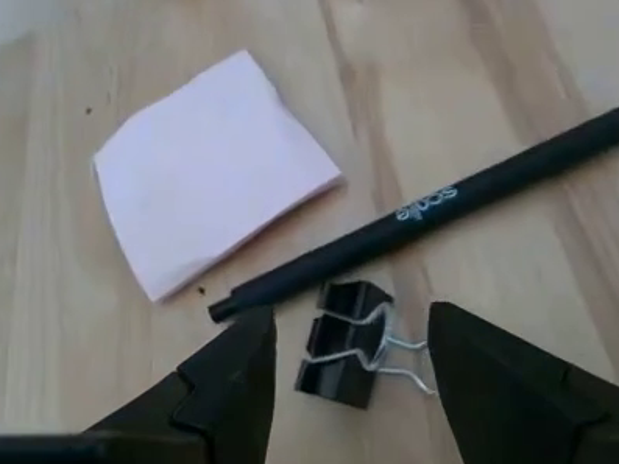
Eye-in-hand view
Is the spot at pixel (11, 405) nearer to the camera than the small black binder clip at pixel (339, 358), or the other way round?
the small black binder clip at pixel (339, 358)
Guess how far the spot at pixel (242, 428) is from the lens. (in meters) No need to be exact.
0.07 meters
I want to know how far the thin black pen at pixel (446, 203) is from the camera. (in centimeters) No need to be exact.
15 centimeters
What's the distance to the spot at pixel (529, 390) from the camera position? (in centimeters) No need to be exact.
7 centimeters
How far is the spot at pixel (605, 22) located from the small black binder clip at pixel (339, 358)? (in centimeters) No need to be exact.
14 centimeters
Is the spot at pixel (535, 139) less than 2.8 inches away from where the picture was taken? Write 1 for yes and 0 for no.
0
